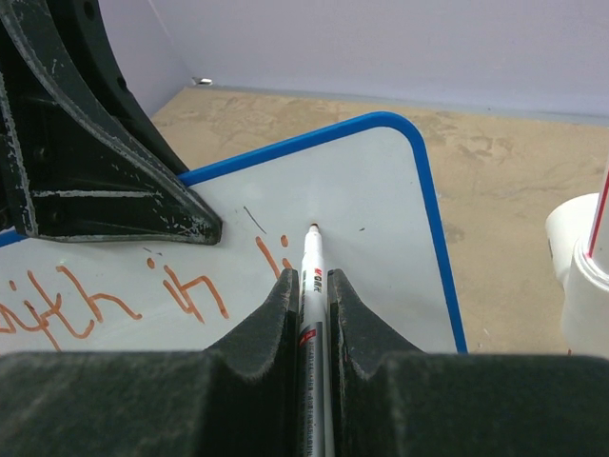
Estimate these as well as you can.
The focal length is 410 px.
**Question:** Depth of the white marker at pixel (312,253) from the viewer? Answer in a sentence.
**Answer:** The depth of the white marker at pixel (312,253) is 173 millimetres.

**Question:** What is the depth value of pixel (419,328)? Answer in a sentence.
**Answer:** In this image, the depth of pixel (419,328) is roughly 227 millimetres.

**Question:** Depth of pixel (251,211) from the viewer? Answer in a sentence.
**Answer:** Relative to the camera, pixel (251,211) sits at a depth of 205 millimetres.

